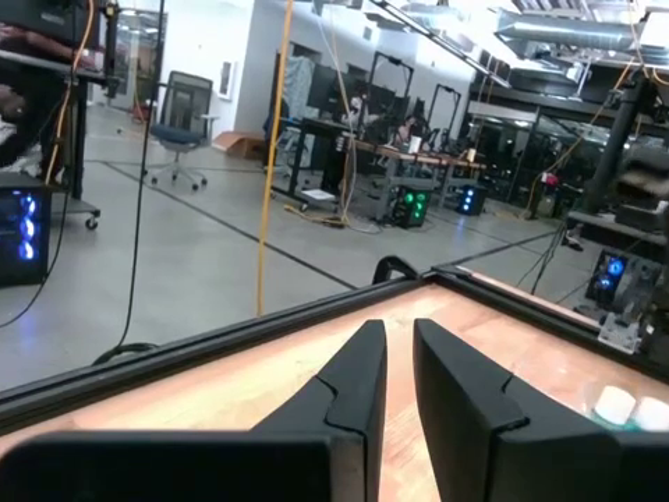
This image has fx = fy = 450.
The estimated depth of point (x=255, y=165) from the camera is 602 cm.
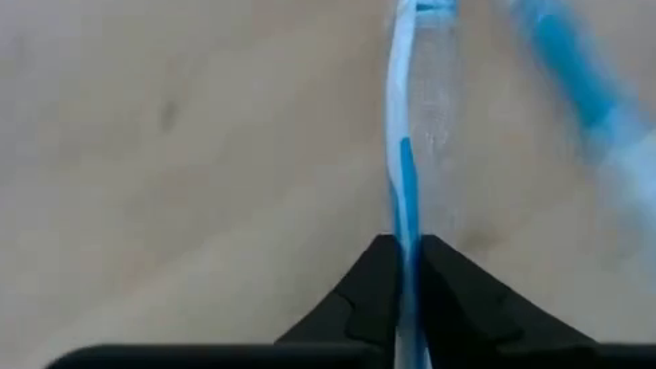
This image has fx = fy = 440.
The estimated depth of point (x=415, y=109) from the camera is 14 cm.
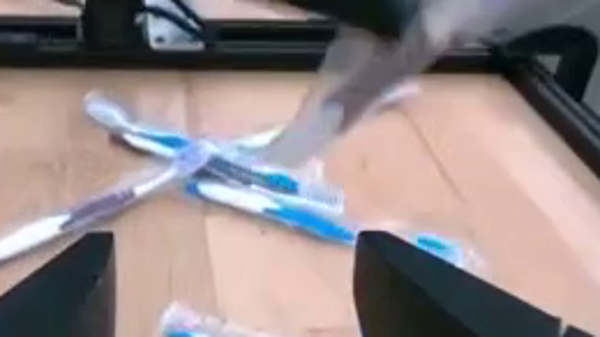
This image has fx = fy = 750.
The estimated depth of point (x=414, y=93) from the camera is 67 cm.
